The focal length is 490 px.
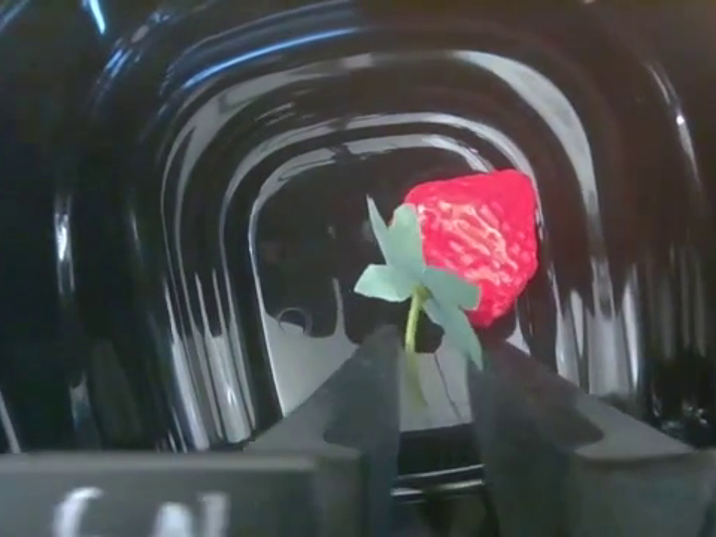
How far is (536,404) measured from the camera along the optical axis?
68 millimetres

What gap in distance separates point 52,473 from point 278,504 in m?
0.016

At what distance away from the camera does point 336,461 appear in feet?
0.162

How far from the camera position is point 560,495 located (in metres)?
0.062

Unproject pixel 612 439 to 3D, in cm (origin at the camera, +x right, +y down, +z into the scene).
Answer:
(3.0, 2.0, 5.3)

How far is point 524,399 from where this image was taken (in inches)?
2.85

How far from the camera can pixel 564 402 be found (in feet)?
0.209

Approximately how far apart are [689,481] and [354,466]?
3.4 centimetres

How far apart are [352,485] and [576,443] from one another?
0.090 feet

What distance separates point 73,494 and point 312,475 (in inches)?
0.68

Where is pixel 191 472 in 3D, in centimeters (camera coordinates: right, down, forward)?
(-1.2, 1.4, 3.5)

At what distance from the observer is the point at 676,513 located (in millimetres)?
38

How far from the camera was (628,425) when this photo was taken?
5.7 cm

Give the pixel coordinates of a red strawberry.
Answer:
(476,237)

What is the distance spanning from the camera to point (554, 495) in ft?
0.209
